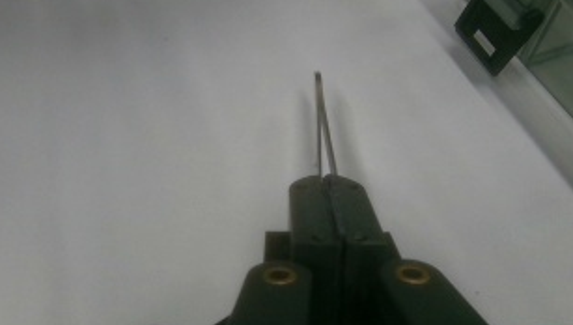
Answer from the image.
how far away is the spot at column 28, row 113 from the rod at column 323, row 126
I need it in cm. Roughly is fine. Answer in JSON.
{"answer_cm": 13}
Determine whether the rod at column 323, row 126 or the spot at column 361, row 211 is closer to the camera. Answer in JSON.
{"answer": "spot at column 361, row 211"}
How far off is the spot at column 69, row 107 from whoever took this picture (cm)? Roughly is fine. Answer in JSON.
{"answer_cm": 17}
